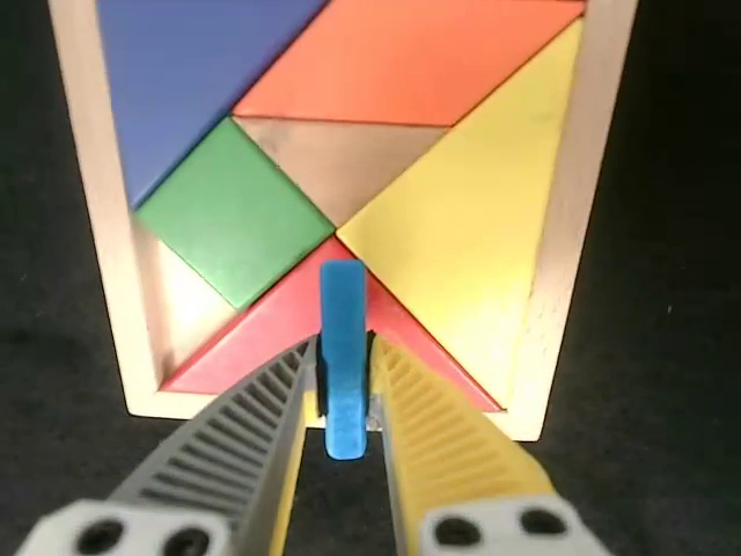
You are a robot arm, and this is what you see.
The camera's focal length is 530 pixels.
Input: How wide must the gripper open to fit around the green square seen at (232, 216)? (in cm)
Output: ~3.7 centimetres
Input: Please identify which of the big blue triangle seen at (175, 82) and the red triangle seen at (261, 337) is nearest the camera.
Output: the big blue triangle
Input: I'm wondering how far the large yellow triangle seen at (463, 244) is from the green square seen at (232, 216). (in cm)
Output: ~5.9 centimetres
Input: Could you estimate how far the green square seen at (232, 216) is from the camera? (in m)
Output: ~0.134 metres
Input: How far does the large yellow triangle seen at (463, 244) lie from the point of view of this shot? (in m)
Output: ~0.133 metres
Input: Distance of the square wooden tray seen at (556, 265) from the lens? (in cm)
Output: ~13.3 centimetres
